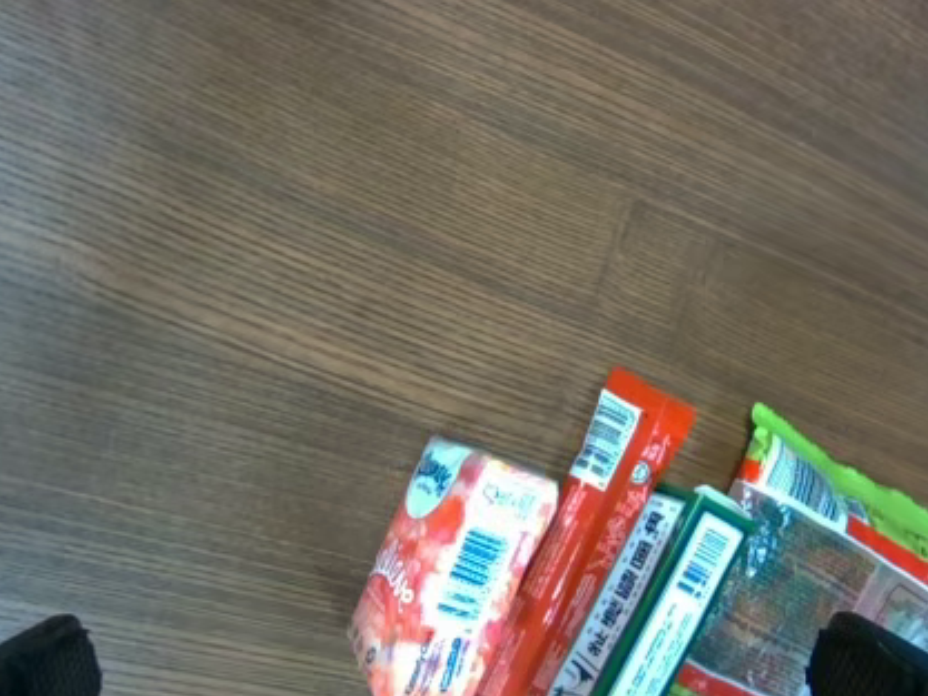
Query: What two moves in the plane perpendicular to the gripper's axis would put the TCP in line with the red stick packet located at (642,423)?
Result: right by 6.5 centimeters / down by 4.7 centimeters
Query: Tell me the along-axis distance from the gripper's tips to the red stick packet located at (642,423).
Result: approximately 15.3 centimeters
